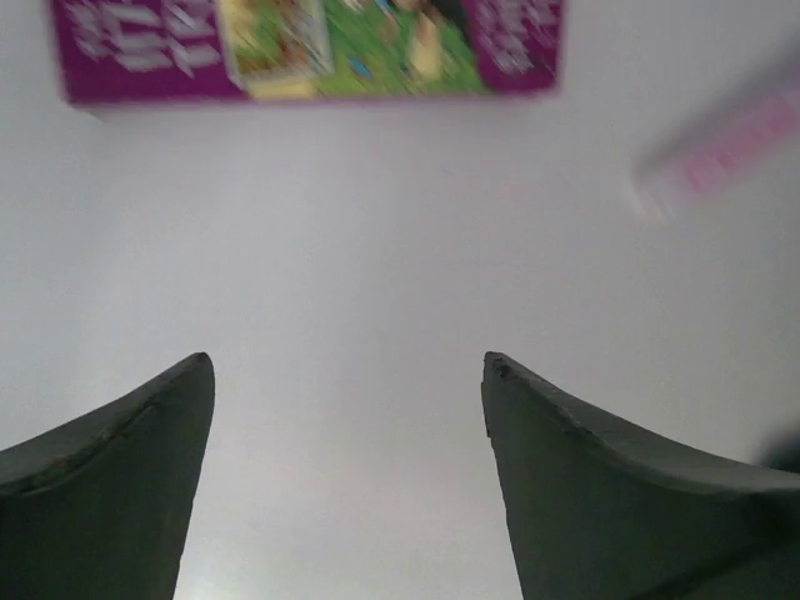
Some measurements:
If the gripper slid straight sideways into the purple book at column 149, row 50, which side of the purple book, as the camera sees it, would take the hit, right or left?
Answer:
Right.
Suppose someone nudged the purple book closer to the gripper. In the camera's view, would it shift left or right?
Answer:
Right.
